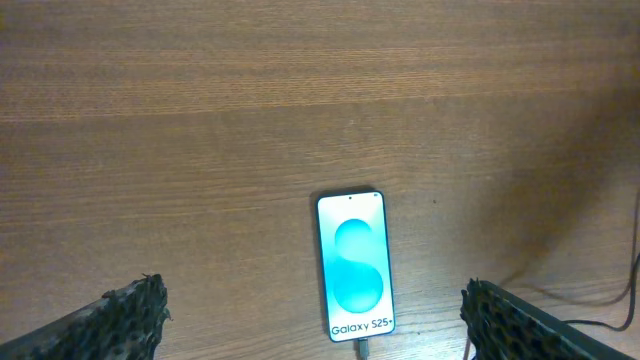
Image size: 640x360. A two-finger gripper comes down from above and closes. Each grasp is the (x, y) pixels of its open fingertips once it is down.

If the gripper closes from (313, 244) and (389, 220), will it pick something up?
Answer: Yes

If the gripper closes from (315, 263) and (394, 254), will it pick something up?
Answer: Yes

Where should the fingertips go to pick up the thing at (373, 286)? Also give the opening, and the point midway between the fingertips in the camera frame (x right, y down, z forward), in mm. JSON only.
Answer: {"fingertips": [[315, 271], [393, 259]], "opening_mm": 90, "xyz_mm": [38, 93, 359]}

